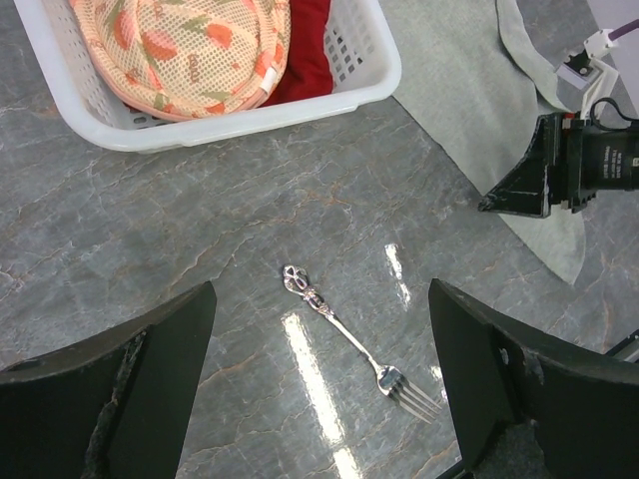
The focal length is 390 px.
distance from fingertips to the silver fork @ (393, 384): 10.9 inches
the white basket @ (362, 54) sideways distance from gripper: right 1.5 inches
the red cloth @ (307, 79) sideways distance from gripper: left 0.6 inches
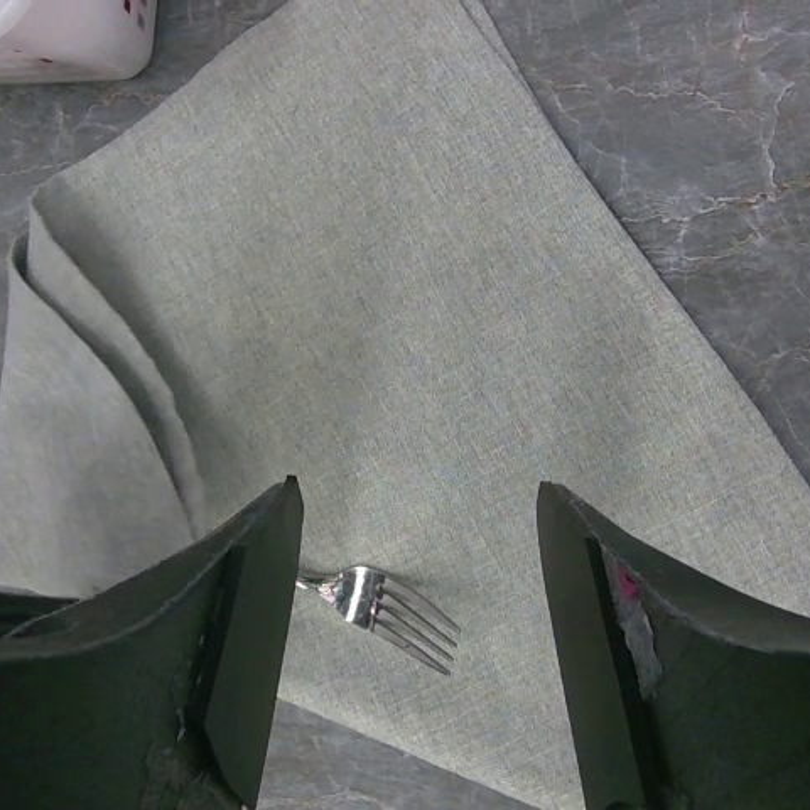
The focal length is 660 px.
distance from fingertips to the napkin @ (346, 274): 6.5 inches
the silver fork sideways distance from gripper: left 1.0 inches
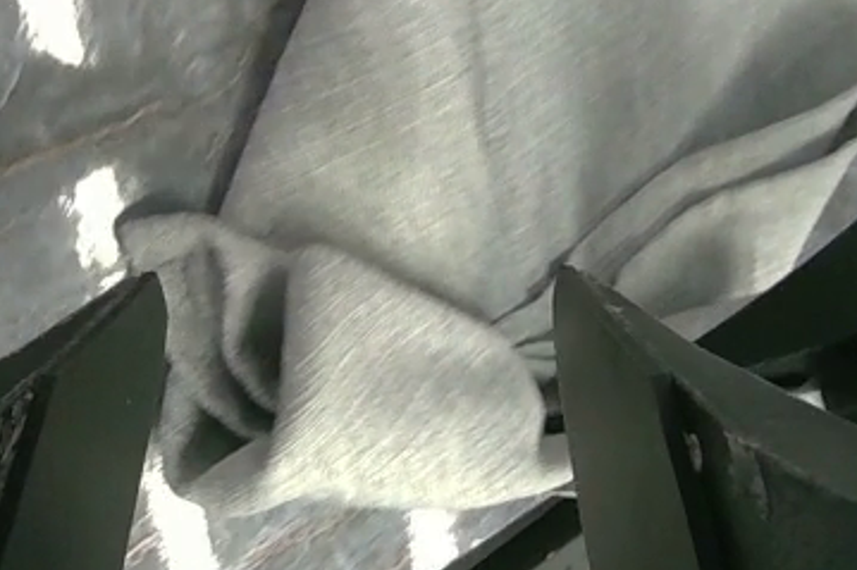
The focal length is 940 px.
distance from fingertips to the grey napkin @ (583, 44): 5.1 inches
